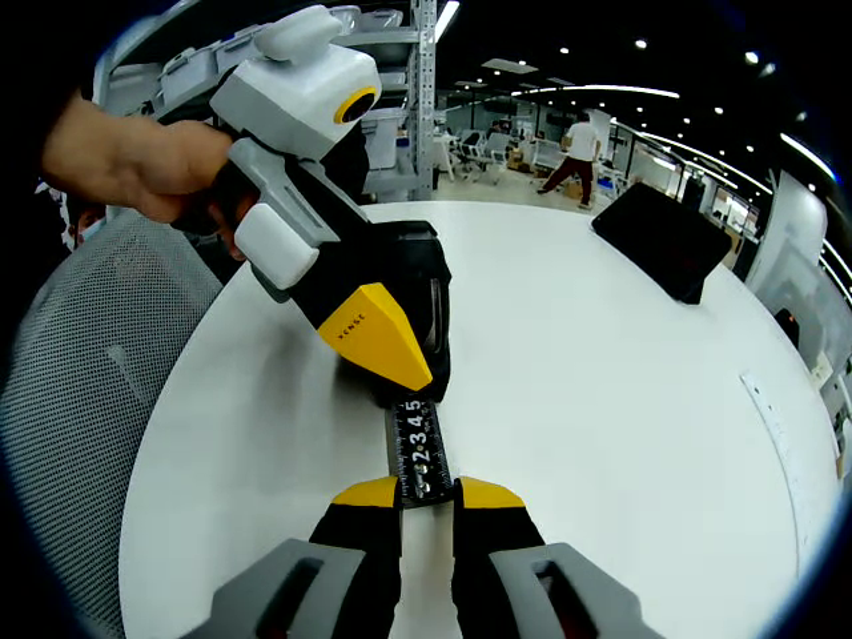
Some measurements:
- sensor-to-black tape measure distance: 14 cm
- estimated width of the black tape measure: 2 cm
